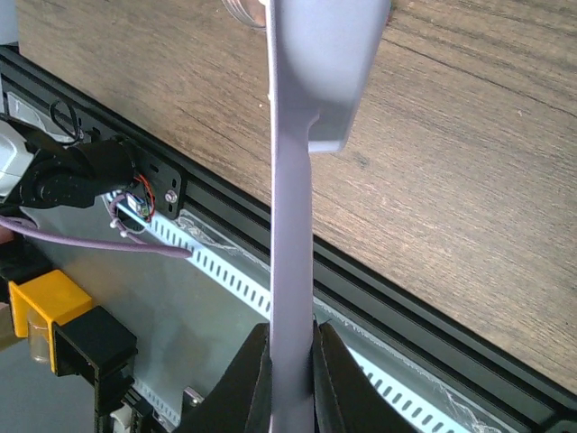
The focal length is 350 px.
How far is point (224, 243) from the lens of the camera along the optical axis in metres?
0.412

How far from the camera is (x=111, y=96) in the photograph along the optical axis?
435mm

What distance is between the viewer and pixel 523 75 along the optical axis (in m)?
0.224

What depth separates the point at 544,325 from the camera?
265mm

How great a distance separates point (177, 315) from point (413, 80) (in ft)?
1.431

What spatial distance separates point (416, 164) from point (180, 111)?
255 millimetres

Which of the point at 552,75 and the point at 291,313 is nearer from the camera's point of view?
the point at 291,313

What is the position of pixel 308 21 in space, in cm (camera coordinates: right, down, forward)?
(0.5, -4.5, 8.1)

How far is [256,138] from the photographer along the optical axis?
0.345 meters

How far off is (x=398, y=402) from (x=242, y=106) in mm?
336

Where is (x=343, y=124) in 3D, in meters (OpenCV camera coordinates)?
(0.019, -0.030, 0.114)

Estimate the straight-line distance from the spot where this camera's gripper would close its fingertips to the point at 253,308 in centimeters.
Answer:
34.0

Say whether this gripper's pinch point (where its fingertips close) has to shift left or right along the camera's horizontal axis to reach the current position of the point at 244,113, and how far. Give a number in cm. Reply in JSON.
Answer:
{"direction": "left", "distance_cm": 4.3}

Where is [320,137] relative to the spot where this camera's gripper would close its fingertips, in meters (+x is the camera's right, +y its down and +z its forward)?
(0.010, -0.061, 0.023)

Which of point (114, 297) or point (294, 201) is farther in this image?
point (114, 297)

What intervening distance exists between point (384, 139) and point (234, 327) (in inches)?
12.02

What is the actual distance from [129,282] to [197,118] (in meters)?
0.316

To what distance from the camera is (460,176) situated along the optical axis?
263 mm

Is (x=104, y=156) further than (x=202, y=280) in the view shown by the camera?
No

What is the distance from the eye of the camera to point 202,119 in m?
0.373

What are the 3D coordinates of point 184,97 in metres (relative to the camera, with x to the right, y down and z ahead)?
(-0.110, -0.127, 0.376)

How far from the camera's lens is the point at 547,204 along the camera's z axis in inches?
9.43

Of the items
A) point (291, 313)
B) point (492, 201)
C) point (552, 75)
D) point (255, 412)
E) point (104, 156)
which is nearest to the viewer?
point (255, 412)

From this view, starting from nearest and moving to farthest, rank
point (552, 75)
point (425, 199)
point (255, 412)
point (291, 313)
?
point (255, 412) < point (291, 313) < point (552, 75) < point (425, 199)

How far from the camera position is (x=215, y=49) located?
13.23 inches

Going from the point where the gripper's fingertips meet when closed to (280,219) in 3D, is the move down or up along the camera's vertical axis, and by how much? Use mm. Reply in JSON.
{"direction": "up", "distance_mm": 34}

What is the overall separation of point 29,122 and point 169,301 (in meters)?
0.359
